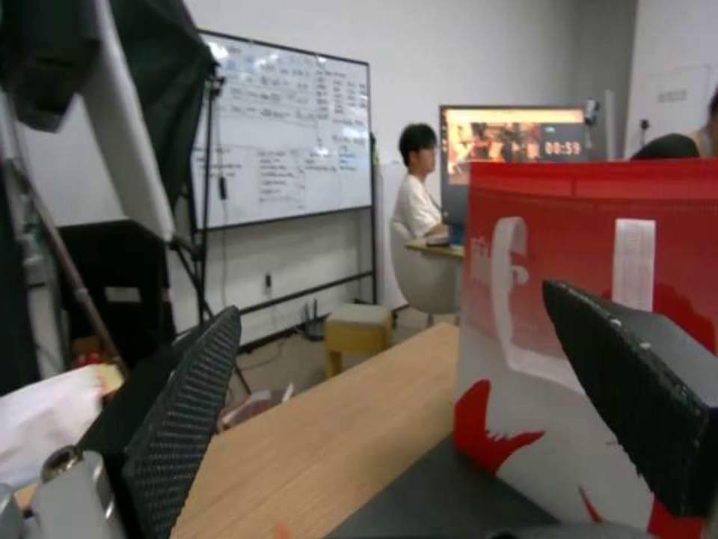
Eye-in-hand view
In this image, the depth of the surface at (601, 279) is roughly 0.30 m.
Of the surface at (117, 265) and the surface at (454, 206), the one nearer the lens is the surface at (454, 206).
Along the camera's viewing axis, the surface at (352, 67) is 2.81 m out.
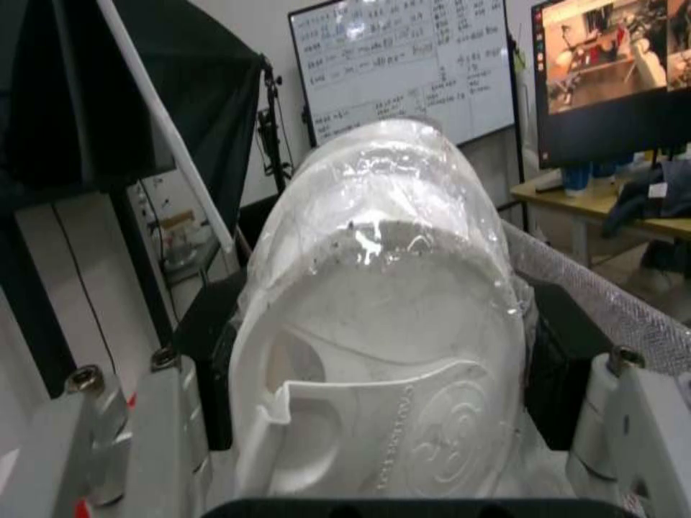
In this image, the depth of the surface at (191, 69) is roughly 1.05 m.
Of the surface at (499, 137) and the surface at (334, 50), the one nearer the lens is the surface at (334, 50).
Along the camera's viewing axis, the surface at (655, 136) is 0.93 m out.
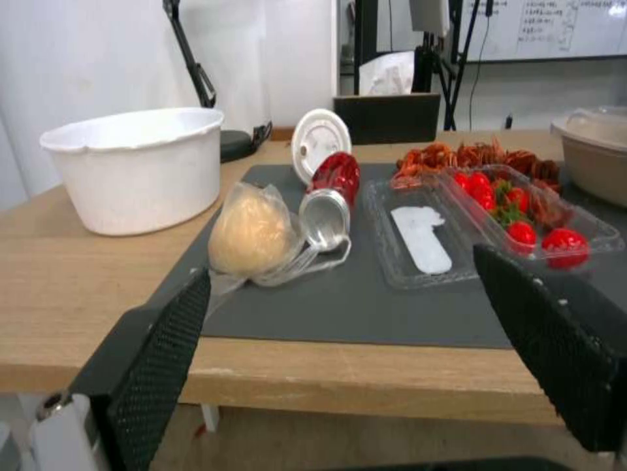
In this image, the depth of the surface at (277, 274) is roughly 0.30 m.
Of the surface at (240, 352) and the surface at (33, 134), the one nearer the lens is the surface at (240, 352).
Along the camera's viewing axis, the surface at (87, 209) is 0.39 m out.
